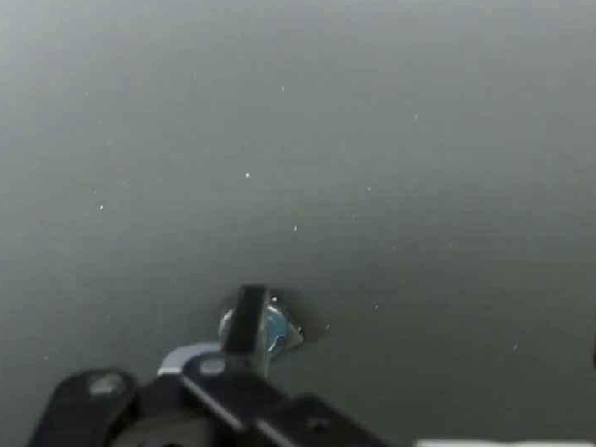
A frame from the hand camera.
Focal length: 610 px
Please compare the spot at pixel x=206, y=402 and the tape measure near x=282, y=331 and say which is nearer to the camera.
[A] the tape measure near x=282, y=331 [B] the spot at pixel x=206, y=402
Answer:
B
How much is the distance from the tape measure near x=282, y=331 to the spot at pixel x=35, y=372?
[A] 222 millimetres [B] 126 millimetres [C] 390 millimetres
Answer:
A
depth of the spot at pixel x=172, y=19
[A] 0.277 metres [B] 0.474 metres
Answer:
B
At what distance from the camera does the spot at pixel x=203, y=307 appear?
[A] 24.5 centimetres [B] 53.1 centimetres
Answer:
B
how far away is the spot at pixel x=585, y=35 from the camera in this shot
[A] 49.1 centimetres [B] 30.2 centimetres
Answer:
A
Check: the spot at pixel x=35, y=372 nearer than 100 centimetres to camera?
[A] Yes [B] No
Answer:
A
